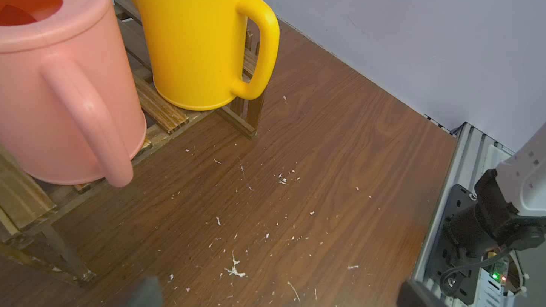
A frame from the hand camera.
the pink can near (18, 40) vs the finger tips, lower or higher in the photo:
higher
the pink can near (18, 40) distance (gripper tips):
6 inches
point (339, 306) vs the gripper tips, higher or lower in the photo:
lower
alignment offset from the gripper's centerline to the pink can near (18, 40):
5 inches left, 3 inches up
